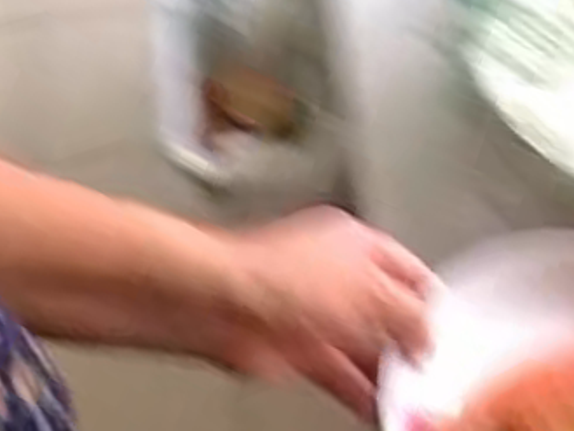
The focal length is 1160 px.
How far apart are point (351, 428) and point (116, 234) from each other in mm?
777

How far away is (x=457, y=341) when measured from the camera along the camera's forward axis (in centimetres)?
54.4

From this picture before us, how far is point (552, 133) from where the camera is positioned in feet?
2.111

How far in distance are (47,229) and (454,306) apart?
0.638 feet

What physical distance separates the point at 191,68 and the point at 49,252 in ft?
1.681

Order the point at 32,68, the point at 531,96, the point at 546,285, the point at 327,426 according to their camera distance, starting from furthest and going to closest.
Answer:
the point at 32,68
the point at 327,426
the point at 531,96
the point at 546,285

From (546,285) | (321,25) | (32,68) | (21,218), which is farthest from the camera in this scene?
(32,68)

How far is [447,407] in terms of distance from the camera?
528 mm

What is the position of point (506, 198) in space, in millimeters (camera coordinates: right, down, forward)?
(132, -11, 695)

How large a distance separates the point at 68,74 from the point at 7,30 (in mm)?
110

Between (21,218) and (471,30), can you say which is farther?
(471,30)

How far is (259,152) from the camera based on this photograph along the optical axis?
88.4cm

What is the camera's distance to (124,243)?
1.565 ft

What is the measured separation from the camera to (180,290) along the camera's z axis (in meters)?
0.474

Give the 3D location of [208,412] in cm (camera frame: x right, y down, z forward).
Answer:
(-8.6, 21.6, 126.9)

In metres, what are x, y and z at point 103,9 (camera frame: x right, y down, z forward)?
(-0.247, -0.278, 1.608)

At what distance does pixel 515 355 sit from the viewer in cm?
54.0

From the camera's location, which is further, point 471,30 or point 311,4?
point 311,4

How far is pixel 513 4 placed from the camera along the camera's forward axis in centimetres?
70.9

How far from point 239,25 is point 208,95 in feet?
0.244

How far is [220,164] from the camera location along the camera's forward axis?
87.1 centimetres

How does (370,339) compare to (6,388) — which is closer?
(6,388)

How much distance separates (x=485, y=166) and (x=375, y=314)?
21.7 cm
